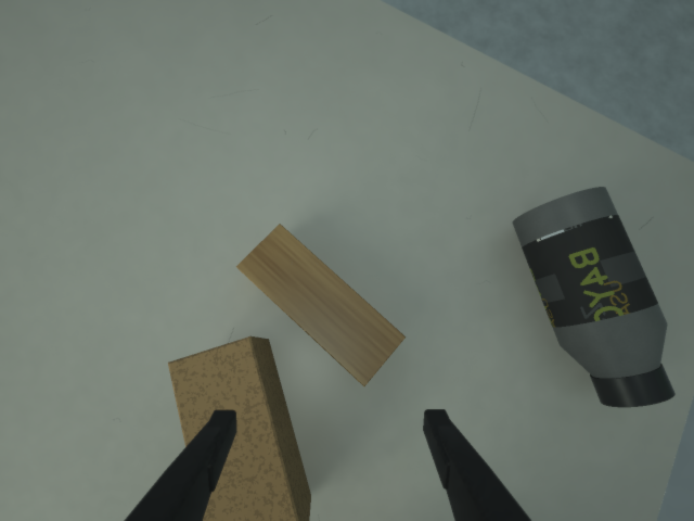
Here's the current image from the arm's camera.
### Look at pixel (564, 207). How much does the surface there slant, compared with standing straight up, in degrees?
59

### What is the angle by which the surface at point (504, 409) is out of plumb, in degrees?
90

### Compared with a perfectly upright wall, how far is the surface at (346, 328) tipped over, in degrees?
90

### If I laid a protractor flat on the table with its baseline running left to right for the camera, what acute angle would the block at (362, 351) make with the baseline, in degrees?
42

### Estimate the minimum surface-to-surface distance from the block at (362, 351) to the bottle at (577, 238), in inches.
3.0

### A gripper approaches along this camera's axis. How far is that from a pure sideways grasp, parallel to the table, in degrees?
76

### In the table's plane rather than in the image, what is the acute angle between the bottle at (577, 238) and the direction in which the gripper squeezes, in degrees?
75

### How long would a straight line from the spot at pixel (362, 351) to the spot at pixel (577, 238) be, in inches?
4.5

